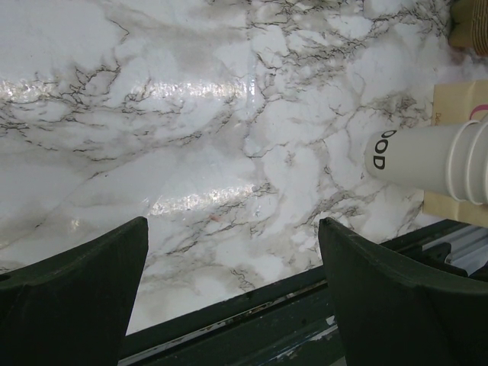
(1) find the forward offset of the paper bag @ (460, 103) from the fingertips along the gripper's pointing direction
Solution: Approximately 28.5 centimeters
(2) In this wrist-cam shot, is the paper bag @ (460, 103) on the left or the right side of the fingers?
Solution: Right
